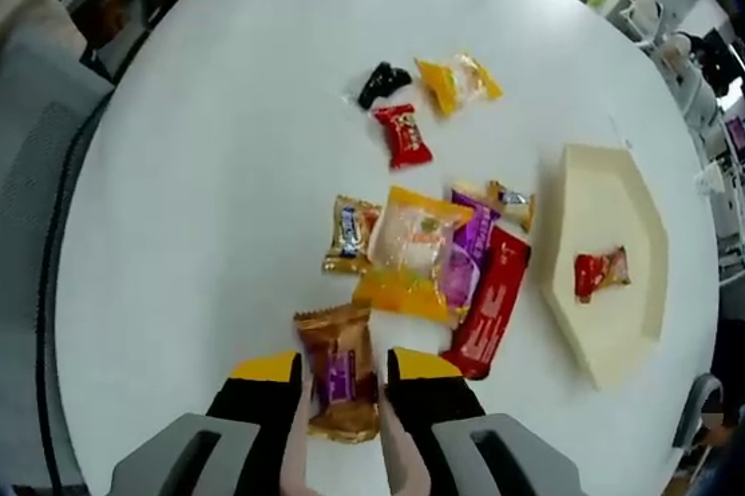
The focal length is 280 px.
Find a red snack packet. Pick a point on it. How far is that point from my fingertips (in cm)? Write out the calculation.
Where the fingertips would meet: at (369, 335), depth ~ 12.8 cm
Red snack packet: at (404, 139), depth ~ 17.4 cm
Forward = object depth - fingertip depth = 17.4 - 12.8 = 4.6 cm
Right of the fingertips ~ 2.6 cm
Down from the fingertips ~ -10.6 cm
Distance = sqrt(forward**2 + right**2 + down**2) = sqrt(4.6**2 + 2.6**2 + (-10.6)**2) = 11.8 cm
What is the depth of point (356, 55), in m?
0.21
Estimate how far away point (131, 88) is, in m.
0.19
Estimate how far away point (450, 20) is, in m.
0.23
